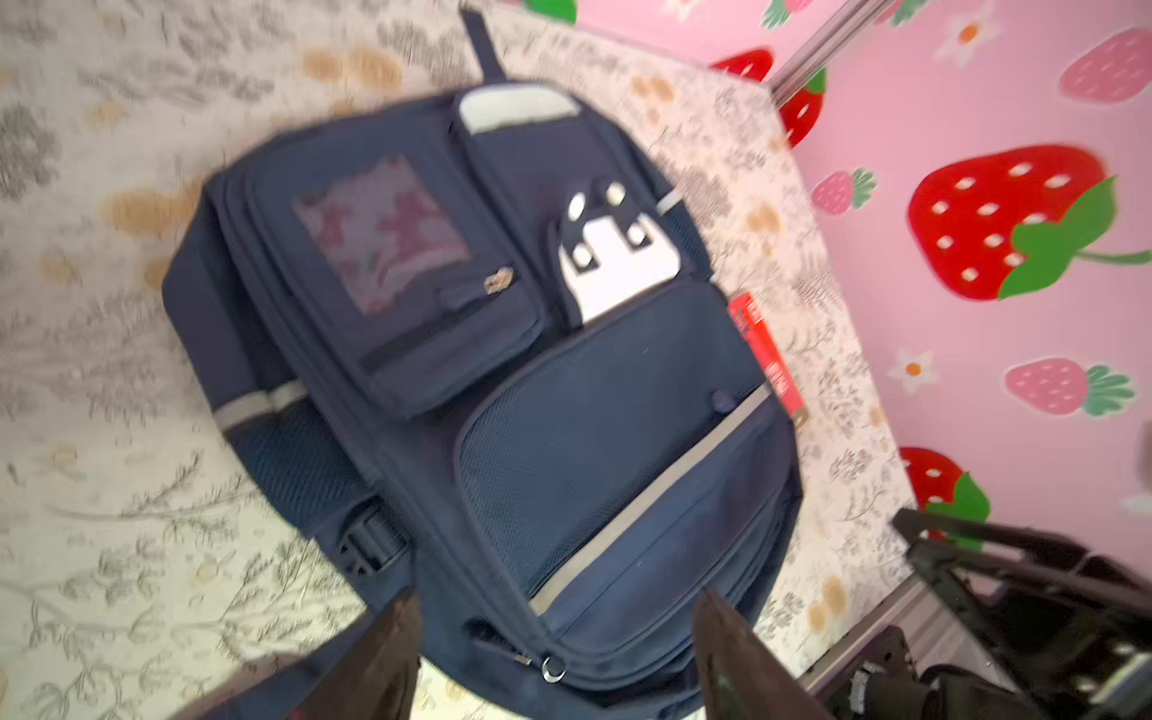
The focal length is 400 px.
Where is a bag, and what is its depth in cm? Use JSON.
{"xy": [494, 401], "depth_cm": 22.6}
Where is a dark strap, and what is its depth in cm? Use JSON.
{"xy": [482, 51], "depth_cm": 40.5}
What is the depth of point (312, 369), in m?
0.23
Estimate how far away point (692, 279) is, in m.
0.31
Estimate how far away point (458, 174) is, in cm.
28.1
